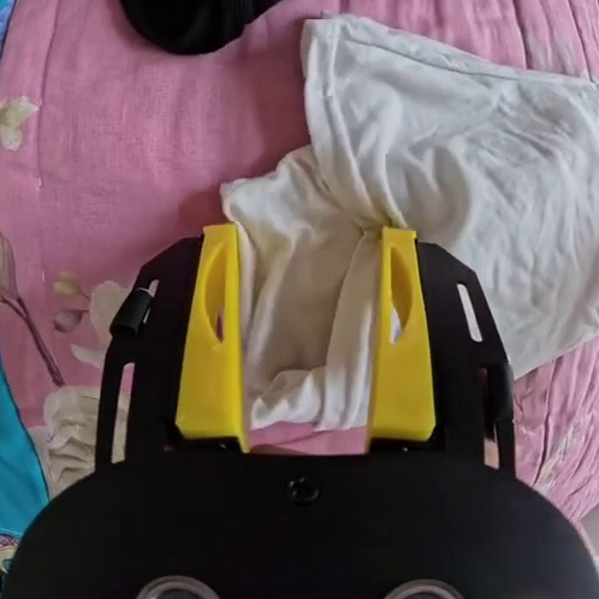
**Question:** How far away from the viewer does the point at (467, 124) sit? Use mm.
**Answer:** 214 mm.

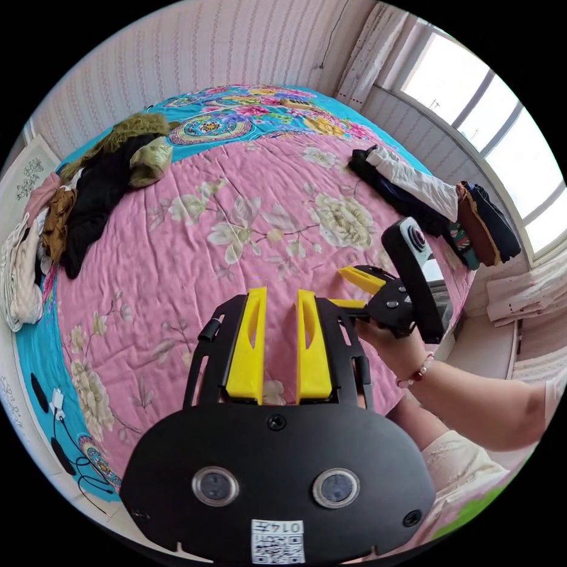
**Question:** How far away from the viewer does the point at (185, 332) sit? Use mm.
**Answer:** 305 mm.

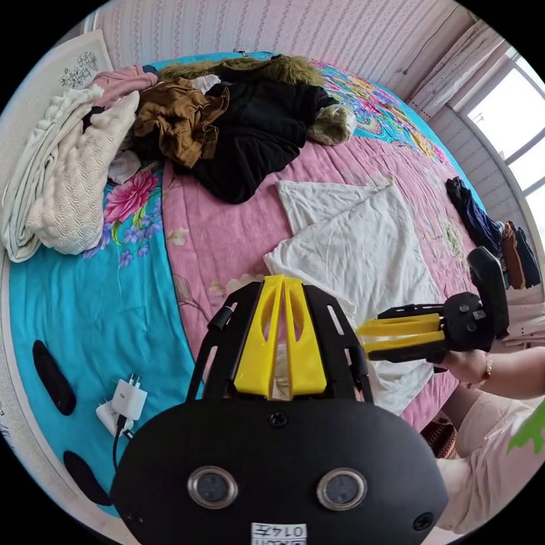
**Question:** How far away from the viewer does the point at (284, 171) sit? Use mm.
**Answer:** 408 mm.

